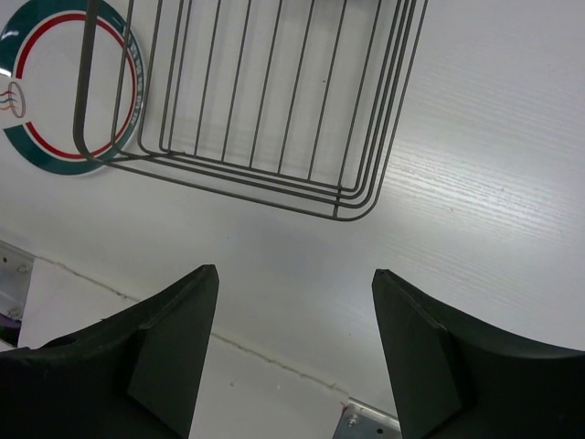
camera depth of the spot at (65,85) (cm): 41
straight-line distance the spot at (228,375) to the spot at (65,85) (cm): 38
depth reading for the spot at (486,402) (cm): 6
the spot at (260,104) or the spot at (51,283) nearer camera: spot at (260,104)
the spot at (40,83) range from camera (cm): 41
the spot at (228,375) depth (from camera) (cm): 40
